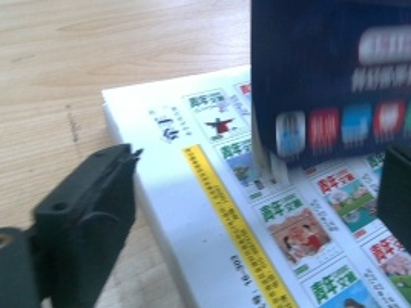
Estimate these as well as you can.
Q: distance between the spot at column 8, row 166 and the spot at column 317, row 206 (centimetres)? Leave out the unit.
15.4
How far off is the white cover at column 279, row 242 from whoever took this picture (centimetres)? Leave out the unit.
13.7
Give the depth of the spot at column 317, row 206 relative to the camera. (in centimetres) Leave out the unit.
15.0
